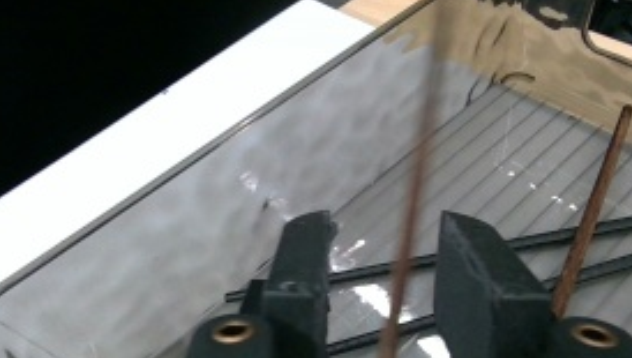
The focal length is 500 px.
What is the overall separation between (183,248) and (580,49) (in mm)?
202

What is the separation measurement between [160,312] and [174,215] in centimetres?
4.4

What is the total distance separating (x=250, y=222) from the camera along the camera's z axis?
0.666ft

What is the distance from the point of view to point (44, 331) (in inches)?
6.32

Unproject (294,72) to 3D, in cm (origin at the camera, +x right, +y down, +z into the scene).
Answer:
(-1.3, -6.3, 30.7)

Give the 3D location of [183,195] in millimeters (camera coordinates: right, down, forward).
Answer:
(-45, 6, 174)

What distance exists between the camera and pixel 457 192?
229 mm

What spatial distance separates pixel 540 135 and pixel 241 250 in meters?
0.15

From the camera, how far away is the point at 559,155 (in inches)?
9.12

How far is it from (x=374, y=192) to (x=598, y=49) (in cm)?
12.2

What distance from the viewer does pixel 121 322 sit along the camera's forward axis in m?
0.18

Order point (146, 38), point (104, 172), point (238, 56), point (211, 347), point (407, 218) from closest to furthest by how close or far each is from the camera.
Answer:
point (211, 347) → point (407, 218) → point (104, 172) → point (238, 56) → point (146, 38)

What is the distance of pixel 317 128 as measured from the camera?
0.661 ft

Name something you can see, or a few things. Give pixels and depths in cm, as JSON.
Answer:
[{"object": "bin", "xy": [109, 250], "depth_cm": 16.5}, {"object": "brown chopstick", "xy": [395, 285], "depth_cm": 20.2}]

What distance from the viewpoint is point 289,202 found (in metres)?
0.21

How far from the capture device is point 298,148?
20.0 cm

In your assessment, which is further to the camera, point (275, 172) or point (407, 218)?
point (407, 218)

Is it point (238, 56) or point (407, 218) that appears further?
point (238, 56)
